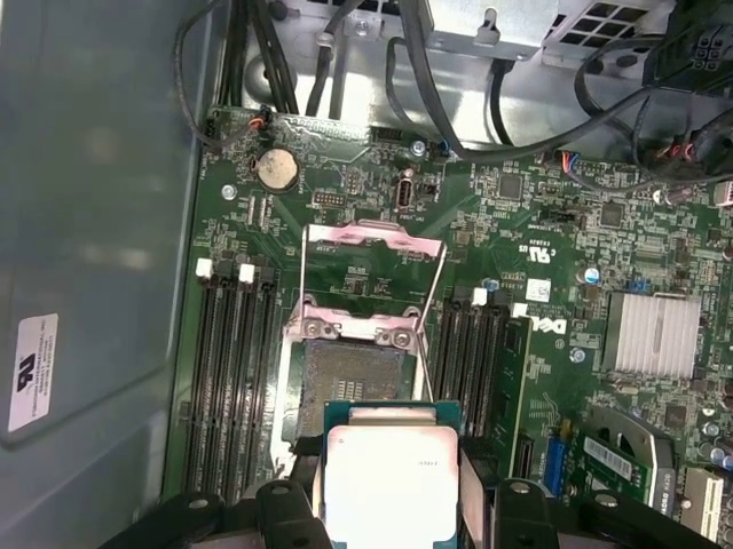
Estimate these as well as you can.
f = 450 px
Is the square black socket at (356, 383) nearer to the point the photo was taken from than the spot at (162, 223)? No
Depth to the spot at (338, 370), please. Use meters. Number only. 0.237
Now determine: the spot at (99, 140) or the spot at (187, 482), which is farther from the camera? spot at (187, 482)
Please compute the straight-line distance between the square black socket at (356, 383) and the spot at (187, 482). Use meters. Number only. 0.103
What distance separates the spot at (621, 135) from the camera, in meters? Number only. 0.260
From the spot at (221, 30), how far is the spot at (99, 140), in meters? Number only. 0.137
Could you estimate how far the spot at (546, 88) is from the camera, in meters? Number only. 0.258
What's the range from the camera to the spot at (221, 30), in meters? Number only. 0.241
